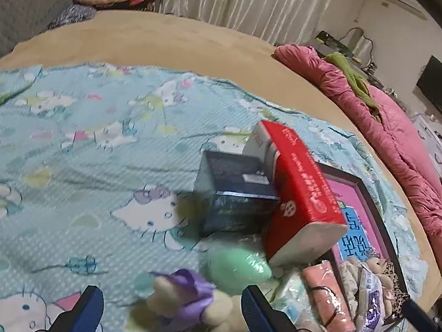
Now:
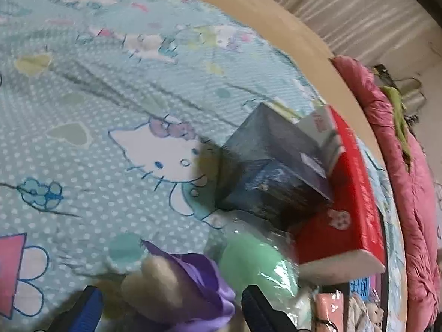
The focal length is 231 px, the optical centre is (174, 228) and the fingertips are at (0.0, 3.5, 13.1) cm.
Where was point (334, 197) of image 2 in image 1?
[279, 195]
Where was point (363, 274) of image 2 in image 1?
[348, 237]
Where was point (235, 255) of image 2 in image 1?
[219, 264]
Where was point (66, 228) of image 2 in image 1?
[105, 281]
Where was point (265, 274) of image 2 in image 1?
[240, 269]
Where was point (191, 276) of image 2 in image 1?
[179, 280]
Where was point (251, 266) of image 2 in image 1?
[230, 268]
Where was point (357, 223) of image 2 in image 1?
[302, 205]
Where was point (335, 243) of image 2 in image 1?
[291, 227]
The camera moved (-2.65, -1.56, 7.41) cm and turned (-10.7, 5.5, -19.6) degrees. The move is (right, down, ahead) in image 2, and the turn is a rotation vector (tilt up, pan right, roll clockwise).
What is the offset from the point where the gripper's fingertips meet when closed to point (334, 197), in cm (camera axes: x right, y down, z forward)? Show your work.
Match in image 1: (279, 195)
Lens distortion: too large to triangulate
Estimated depth ≈ 15.7 cm
Right of the camera ≈ 13.3 cm
Down from the camera ≈ -2.5 cm
Offset = (right, down, depth) - fingertips = (13.3, -2.5, 15.7) - (0.0, 3.5, 13.1) = (13.3, -6.0, 2.6) cm
Between the fingers? no
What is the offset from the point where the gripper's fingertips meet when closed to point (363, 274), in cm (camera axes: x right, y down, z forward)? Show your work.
Match in image 1: (348, 237)
Lens distortion: too large to triangulate
Estimated depth ≈ 16.0 cm
Right of the camera ≈ 17.8 cm
Down from the camera ≈ 4.4 cm
Offset = (right, down, depth) - fingertips = (17.8, 4.4, 16.0) - (0.0, 3.5, 13.1) = (17.8, 0.9, 2.9) cm
Between the fingers? no
